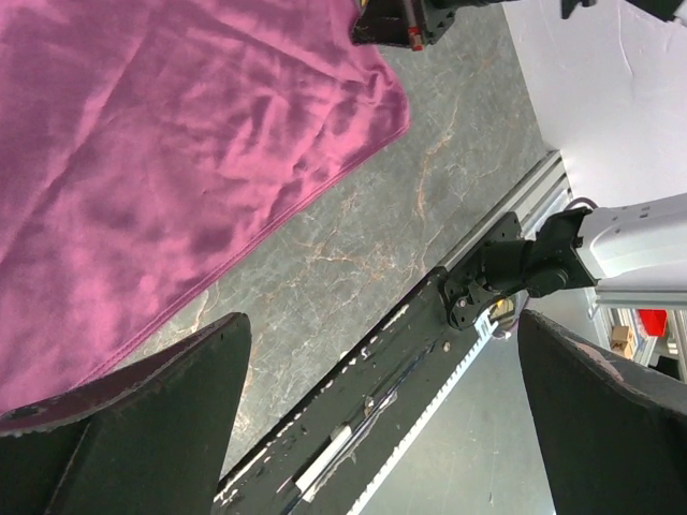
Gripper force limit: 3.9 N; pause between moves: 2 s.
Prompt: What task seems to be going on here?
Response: A robot seems to be handling or spreading out a cloth on a table.

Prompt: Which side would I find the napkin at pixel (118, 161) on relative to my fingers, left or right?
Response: left

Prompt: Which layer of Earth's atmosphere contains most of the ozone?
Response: The stratosphere

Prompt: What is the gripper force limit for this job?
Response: 3.9 N

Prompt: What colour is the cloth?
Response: Pinkish purple

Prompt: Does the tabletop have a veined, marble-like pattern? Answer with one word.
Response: Yes

